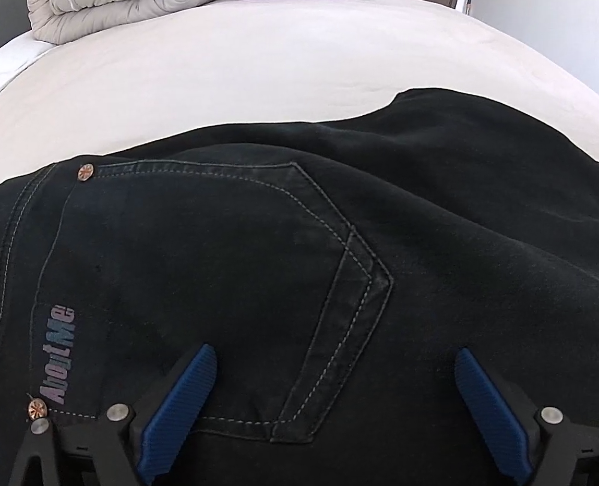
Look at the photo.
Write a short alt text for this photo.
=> A black garment with a stitched pocket lies on a pale surface, with two blue gripper fingers in front.
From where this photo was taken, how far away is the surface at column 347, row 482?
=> I'd estimate 3 inches.
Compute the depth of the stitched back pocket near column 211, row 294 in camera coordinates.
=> Maybe 5 inches.
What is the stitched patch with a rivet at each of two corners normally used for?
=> It is a pocket, normally used to hold small things such as a phone or wallet.
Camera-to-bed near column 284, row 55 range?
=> The bed near column 284, row 55 sits about 14 inches away.
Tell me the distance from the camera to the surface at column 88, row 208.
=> It's about 6 inches away.
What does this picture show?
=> It shows a gripper's blue-padded fingers over a black garment with a stitched pocket, spread on what looks like a bed with grey padded bedding at the far end.
